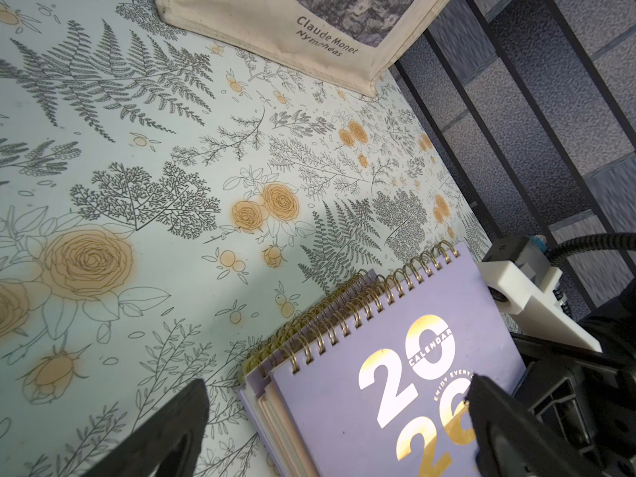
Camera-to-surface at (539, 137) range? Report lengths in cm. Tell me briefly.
That's 52.5 cm.
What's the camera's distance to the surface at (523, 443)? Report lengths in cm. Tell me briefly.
Roughly 6.5 cm from the viewpoint.
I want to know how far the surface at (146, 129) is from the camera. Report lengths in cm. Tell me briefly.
Approximately 21.4 cm.
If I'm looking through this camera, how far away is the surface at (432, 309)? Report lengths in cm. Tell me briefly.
Approximately 16.2 cm.
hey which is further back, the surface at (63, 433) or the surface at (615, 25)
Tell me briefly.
The surface at (615, 25).
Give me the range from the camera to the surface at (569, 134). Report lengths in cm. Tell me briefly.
I'd estimate 49.3 cm.
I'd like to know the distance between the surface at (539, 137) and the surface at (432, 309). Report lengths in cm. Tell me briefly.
About 58.4 cm apart.
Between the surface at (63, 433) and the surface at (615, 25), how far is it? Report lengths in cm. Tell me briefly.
~80.2 cm
